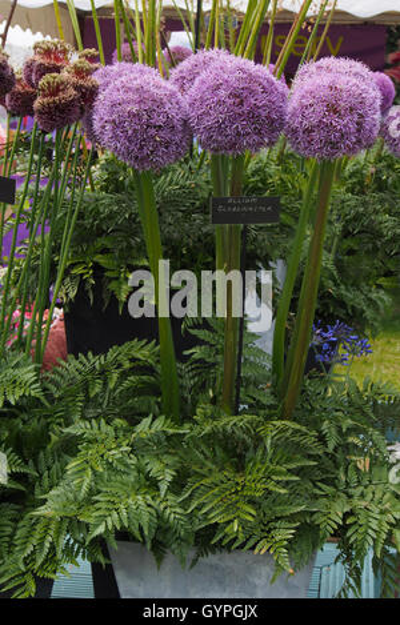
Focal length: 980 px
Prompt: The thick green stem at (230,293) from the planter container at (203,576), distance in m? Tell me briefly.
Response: Approximately 0.54 metres.

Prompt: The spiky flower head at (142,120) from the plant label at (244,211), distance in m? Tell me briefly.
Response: Approximately 0.26 metres.

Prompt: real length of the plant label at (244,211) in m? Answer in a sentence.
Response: It's about 0.12 metres long.

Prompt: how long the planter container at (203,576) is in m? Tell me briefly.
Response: close to 0.36 metres

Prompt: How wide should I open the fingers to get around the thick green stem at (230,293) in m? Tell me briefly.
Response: roughly 0.03 metres

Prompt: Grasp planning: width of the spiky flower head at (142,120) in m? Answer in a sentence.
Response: I'd say 0.17 metres.

